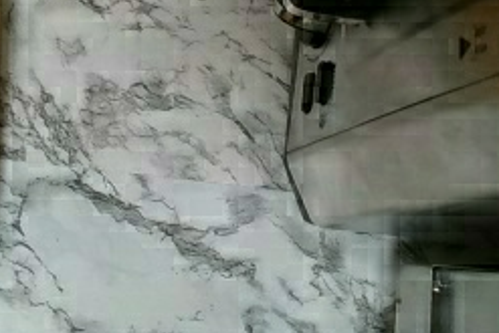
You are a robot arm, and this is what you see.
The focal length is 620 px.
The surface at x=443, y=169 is 12.2 cm above the countertop.
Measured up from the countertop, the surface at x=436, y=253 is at 0.0 cm.
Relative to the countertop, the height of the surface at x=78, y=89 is 0.0 cm.
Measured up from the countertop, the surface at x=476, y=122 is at 13.9 cm.
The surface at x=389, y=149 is 10.3 cm above the countertop.
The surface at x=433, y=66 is 12.9 cm above the countertop.
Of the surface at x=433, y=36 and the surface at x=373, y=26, the surface at x=373, y=26 is lower.
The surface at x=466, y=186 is 12.8 cm above the countertop.
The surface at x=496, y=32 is 15.0 cm above the countertop.
